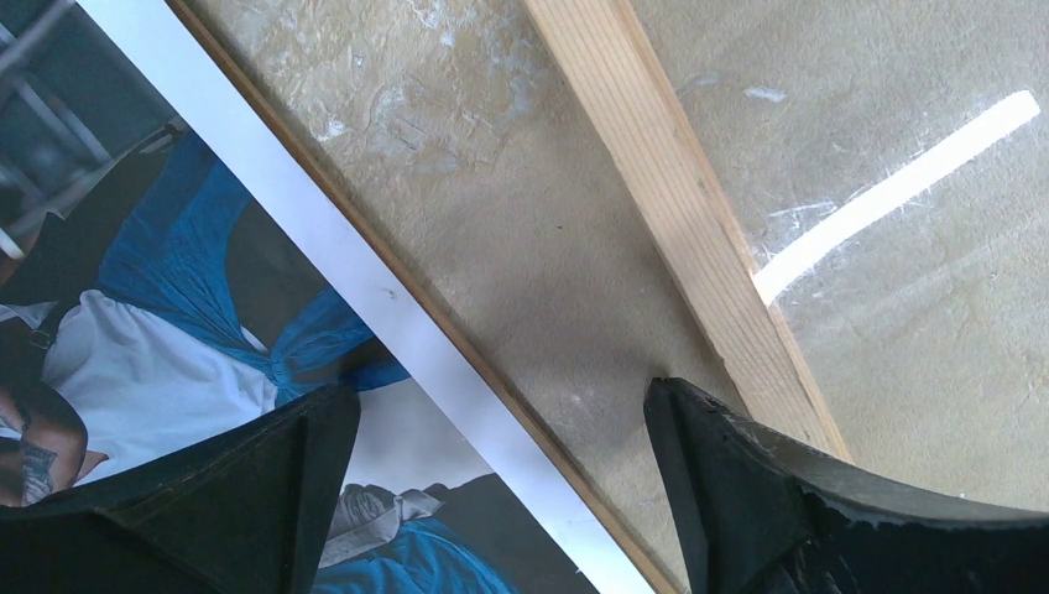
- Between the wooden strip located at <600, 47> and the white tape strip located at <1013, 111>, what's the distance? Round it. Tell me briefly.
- Looks like 10 centimeters.
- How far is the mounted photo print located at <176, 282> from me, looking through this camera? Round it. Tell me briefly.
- 14 centimeters, roughly.
